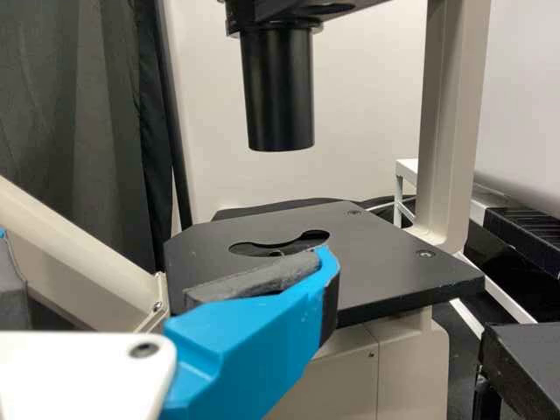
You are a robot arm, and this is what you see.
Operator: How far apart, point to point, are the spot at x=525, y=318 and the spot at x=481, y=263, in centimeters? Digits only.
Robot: 11.2
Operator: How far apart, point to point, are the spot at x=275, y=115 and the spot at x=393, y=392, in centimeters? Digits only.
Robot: 21.6
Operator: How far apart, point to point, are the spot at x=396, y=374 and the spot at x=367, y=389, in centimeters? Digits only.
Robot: 2.5
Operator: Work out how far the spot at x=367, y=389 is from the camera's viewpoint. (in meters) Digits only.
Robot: 0.282
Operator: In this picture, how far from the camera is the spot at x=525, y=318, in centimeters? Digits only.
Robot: 34.9
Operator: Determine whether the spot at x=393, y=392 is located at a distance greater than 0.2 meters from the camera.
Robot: Yes
